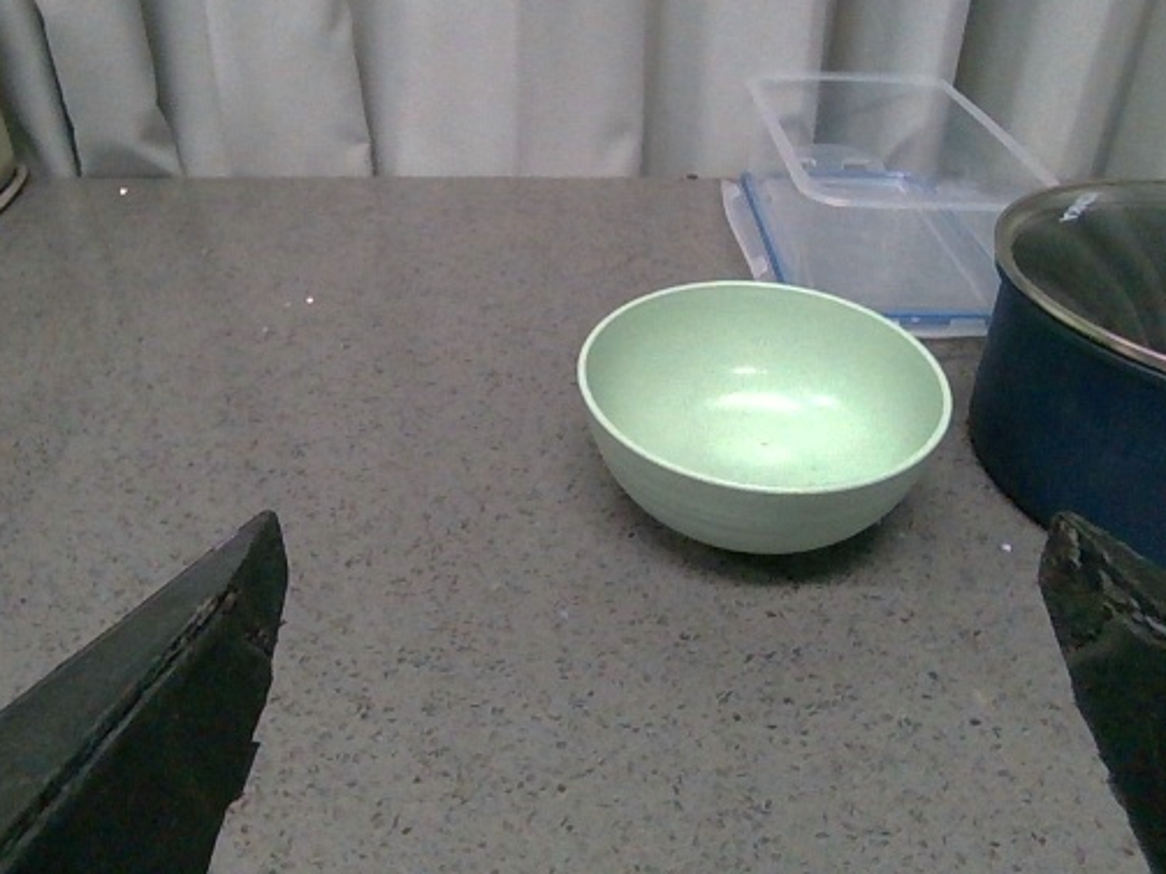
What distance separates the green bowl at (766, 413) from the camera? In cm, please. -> The depth is 40.2 cm.
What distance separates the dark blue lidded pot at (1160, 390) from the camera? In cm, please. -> The depth is 30.0 cm.
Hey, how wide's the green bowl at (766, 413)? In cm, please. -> 12.7 cm wide.
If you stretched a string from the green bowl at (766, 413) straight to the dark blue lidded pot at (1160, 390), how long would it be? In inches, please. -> 5.9 in
